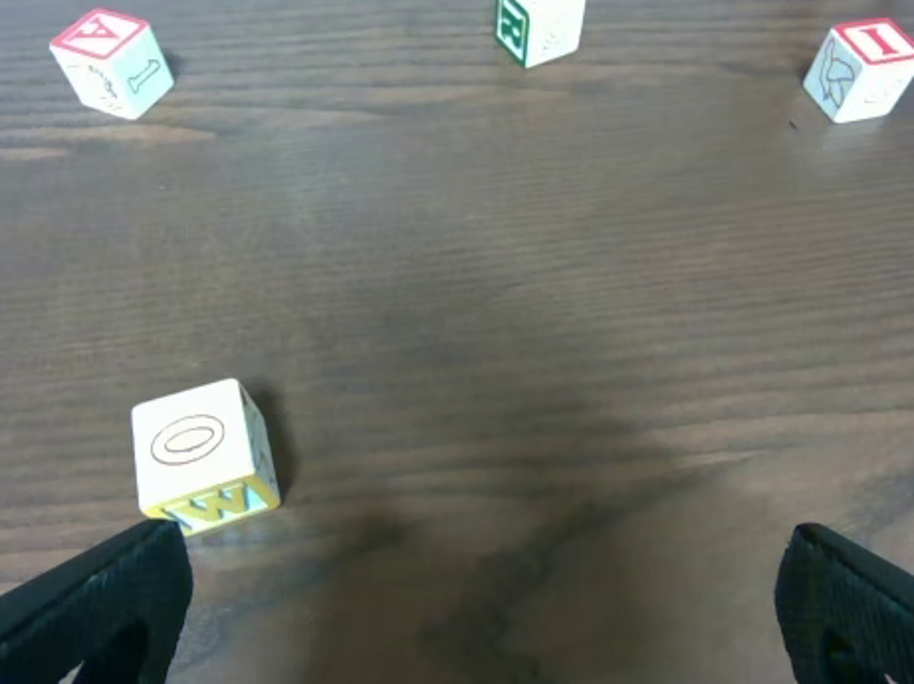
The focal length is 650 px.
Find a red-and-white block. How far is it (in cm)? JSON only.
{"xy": [867, 60], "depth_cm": 26.6}
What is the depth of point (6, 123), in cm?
28.1
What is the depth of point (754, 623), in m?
0.18
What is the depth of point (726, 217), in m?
0.26
